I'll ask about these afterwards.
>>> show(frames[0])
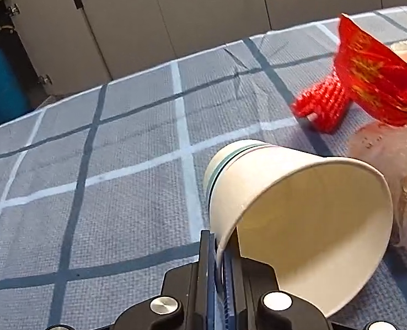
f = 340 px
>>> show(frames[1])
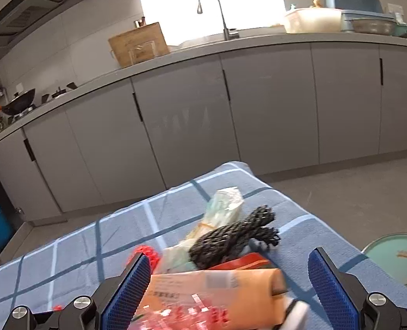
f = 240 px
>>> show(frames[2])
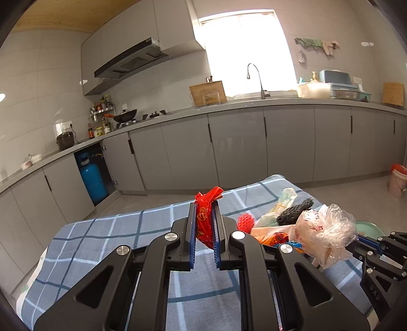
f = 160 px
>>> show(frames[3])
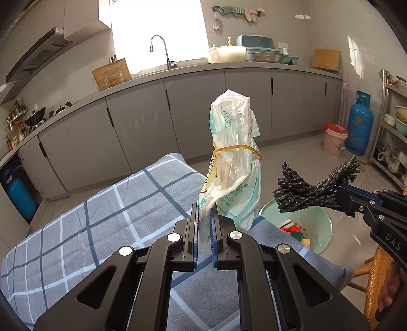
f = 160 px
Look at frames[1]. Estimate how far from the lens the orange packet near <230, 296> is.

0.161 m

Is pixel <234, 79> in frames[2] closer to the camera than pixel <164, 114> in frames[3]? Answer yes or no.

no

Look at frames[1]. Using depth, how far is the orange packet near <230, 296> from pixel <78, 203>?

1.503 m

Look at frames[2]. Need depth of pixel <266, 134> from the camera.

1.097 m

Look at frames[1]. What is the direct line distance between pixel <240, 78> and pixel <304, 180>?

0.645 m

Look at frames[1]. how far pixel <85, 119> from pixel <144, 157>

0.383 m

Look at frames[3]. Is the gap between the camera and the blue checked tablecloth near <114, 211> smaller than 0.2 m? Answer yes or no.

no

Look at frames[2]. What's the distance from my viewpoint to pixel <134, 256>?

0.066 m

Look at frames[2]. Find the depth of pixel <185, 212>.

0.449 m

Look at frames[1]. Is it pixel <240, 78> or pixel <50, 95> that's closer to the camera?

pixel <240, 78>

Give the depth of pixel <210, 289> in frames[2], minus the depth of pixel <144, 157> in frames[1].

-1.026 m

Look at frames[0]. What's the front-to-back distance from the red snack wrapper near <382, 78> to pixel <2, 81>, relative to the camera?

1.409 m

